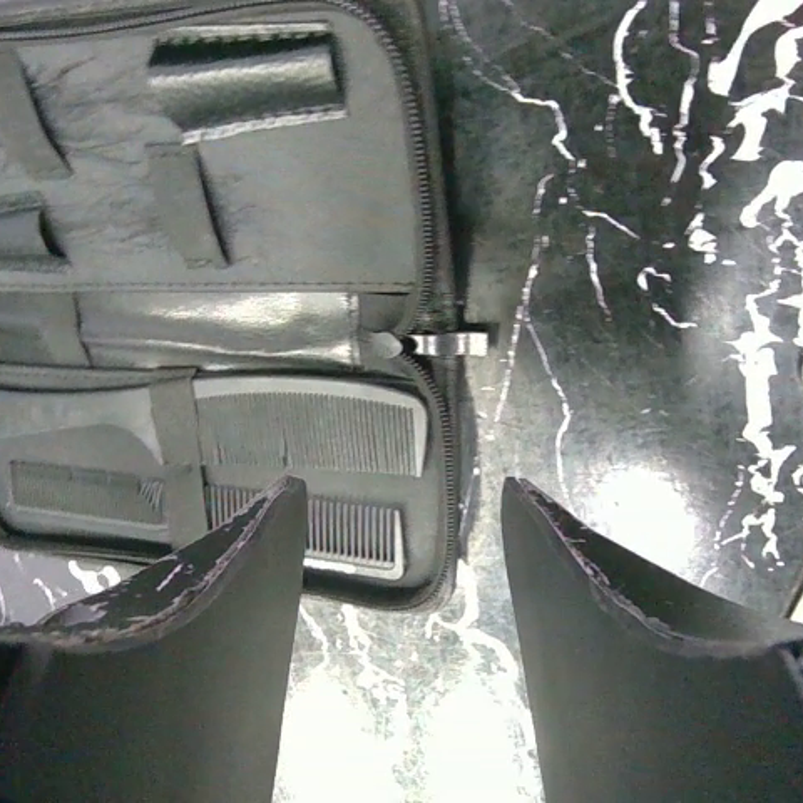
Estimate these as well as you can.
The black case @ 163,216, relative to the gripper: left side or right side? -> Left.
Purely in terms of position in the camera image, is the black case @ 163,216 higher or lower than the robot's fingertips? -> Higher.
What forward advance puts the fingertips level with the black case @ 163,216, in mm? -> Approximately 105 mm.
